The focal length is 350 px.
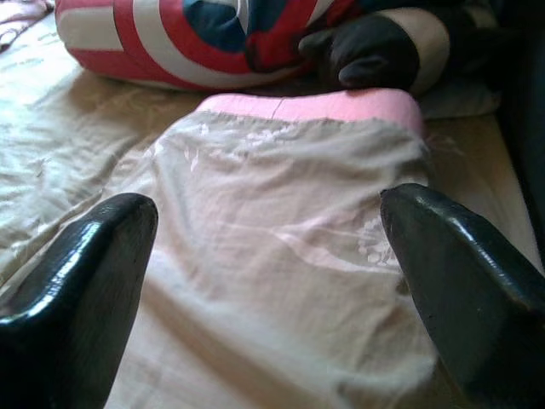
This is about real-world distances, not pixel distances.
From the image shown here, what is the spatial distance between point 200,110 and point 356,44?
0.830 ft

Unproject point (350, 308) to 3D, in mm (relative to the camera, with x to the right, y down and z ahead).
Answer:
(59, 82, 257)

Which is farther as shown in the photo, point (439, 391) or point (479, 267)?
point (439, 391)

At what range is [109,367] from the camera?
0.242 ft

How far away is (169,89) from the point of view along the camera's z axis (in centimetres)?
74.8

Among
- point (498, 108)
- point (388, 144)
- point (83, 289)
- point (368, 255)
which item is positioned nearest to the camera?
point (83, 289)

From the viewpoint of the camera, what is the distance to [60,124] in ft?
2.324

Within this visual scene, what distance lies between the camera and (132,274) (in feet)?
0.279

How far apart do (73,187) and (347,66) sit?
0.481 m

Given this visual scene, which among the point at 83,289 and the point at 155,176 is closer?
the point at 83,289

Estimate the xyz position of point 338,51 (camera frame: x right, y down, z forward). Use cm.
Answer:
(9.9, -22.3, 51.2)

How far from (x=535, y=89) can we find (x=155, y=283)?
544mm

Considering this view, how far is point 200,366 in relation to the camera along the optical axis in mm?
248

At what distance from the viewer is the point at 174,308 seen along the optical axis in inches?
11.04

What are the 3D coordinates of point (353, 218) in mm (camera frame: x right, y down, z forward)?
(76, 17, 319)

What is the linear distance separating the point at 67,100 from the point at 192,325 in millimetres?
716

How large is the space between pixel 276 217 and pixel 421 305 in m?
0.255

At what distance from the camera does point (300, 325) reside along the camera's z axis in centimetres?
25.4

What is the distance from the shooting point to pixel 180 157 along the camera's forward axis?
43.8 centimetres

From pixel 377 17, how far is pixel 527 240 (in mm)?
372

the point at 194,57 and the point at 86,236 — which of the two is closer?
the point at 86,236

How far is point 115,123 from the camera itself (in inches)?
27.50

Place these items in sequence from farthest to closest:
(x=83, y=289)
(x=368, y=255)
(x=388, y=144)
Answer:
(x=388, y=144), (x=368, y=255), (x=83, y=289)
